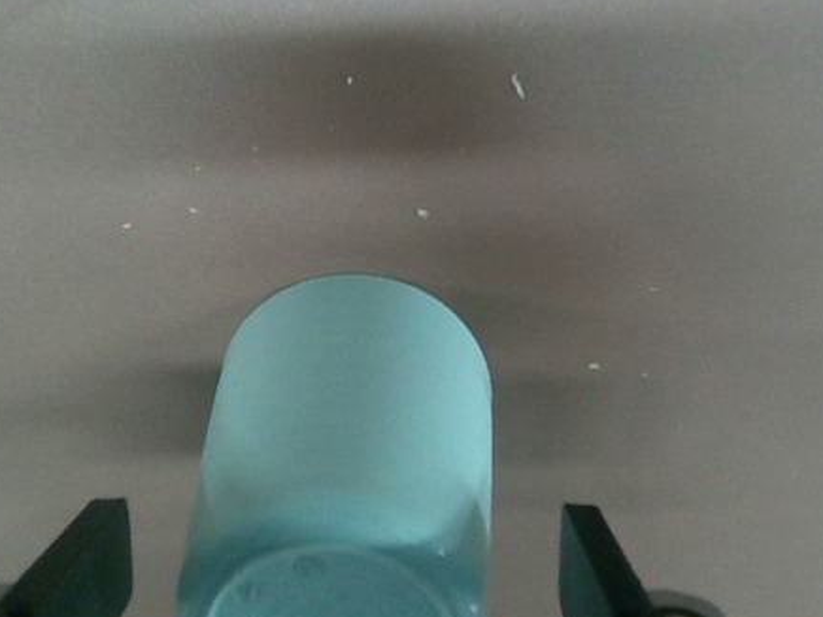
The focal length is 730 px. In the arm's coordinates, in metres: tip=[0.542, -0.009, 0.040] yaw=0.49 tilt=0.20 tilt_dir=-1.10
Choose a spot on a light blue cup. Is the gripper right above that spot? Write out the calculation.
Light blue cup: at (335, 582)
Where the gripper would land: (353, 521)
Error right in the image ~ 0.000 m
Error up in the image ~ 0.017 m (measured parallel to the ground, though from here the point appears below the landing spot)
Image right, in the arm's axes = (cos(yaw), sin(yaw)) = (cos(0.49), sin(0.49)) = (0.882, 0.471)
Image up, in the arm's axes = (-sin(yaw), cos(yaw)) = (-0.471, 0.882)
Move = error right * image right + error up * image up = 0.000 * (0.882, 0.471) + 0.017 * (-0.471, 0.882) = (-0.008, 0.015) m
New position = tip + move = (0.542, -0.009) + (-0.008, 0.015) = (0.534, 0.006) m
Distance to move = sqrt((-0.008)**2 + 0.015**2) = 0.017 m
Lined up (within 0.02 m)? 0.017 < 0.02, so yes
